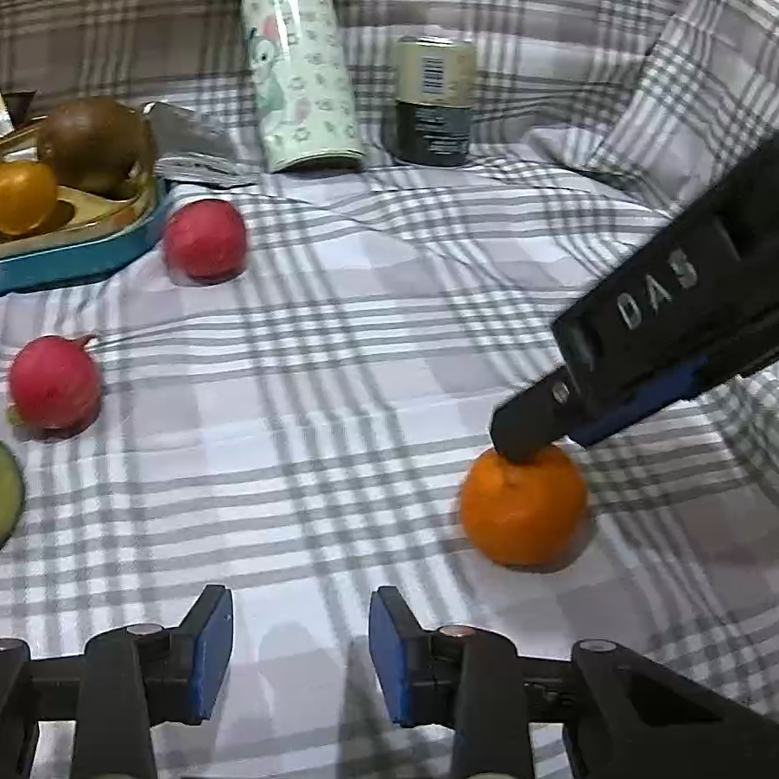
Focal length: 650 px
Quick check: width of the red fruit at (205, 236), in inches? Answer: 1.6in
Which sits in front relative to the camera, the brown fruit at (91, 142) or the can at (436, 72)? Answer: the brown fruit
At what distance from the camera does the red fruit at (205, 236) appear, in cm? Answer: 28.7cm
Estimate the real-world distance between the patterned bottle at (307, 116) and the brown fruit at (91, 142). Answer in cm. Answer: 13.4cm
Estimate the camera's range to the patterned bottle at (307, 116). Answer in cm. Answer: 35.9cm
